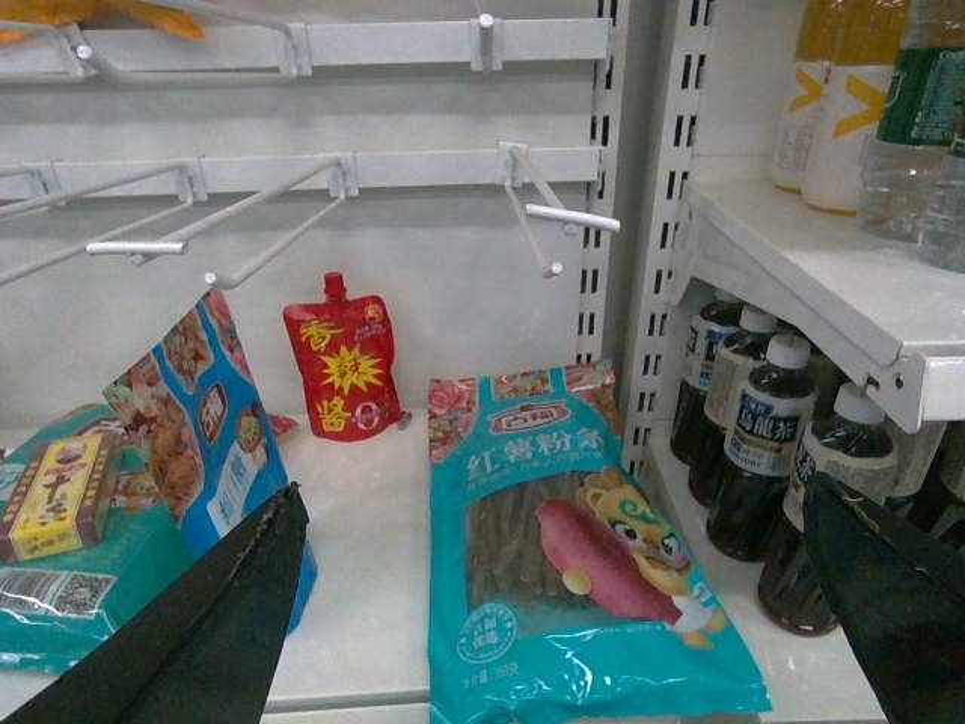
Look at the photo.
The depth of the teal noodle bag at (x=575, y=610) is 39.2cm.
Only counting the approach direction, the teal packet at (x=65, y=602) is forward of the fingertip plane by 18.5cm.
In the photo, the teal packet at (x=65, y=602) is found to the left of the gripper.
The sideways correction needed to align the end effector with the teal noodle bag at (x=575, y=610) is 4.5cm to the right.
In the tool frame, the teal noodle bag at (x=575, y=610)'s up/down displacement from the approach line is 26.1cm down.
